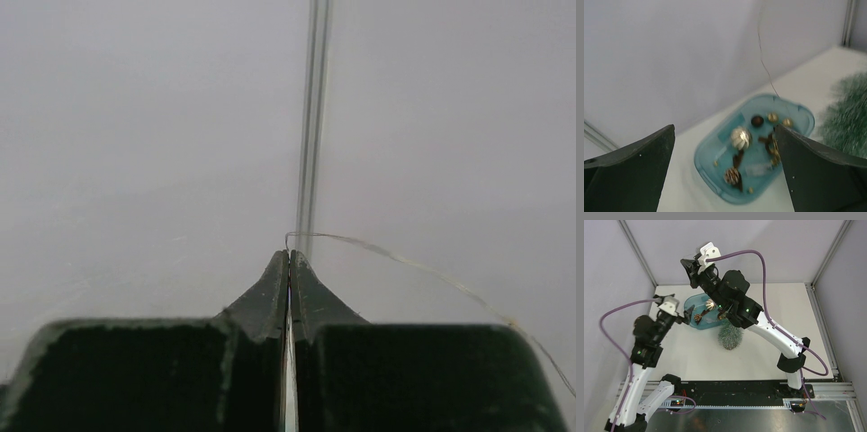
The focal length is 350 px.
**Which of these two is further from the camera: the spot at (382,288), the spot at (519,273)? Tell me briefly.**
The spot at (382,288), it's more distant.

**Which of these two is further from the camera: the spot at (73,99), the spot at (493,212)? Tell me briefly.**
The spot at (493,212), it's more distant.

**How far is the spot at (379,177) from where the picture was taken? Tell me briefly.**
69cm from the camera.

**How far into the scene is the spot at (402,127), counting from the camera? Tell me briefly.**
Looks like 63cm.

**From the spot at (379,177), how far is the spot at (402,127)? Tell me briefly.**
Around 11cm, point to point.

**Camera distance of the spot at (429,283)? Tell me briefly.**
It's roughly 68cm from the lens.

